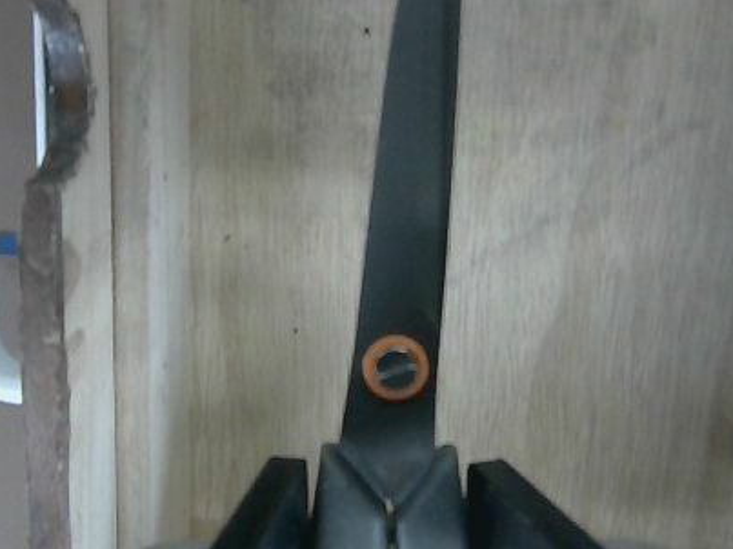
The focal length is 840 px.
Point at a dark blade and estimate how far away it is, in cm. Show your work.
Location: (390, 439)
Edge pixels: (376, 162), (449, 167)
Apparent size = sqrt((449 - 376)^2 + (167 - 162)^2) = 73 px
Real size ≈ 1.2 cm
Depth = focal length * real size / apparent size = 840 * 1.2 / 73 = 13.8 cm
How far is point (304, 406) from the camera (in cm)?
24.5
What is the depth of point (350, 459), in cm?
13.8
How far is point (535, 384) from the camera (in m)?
0.239
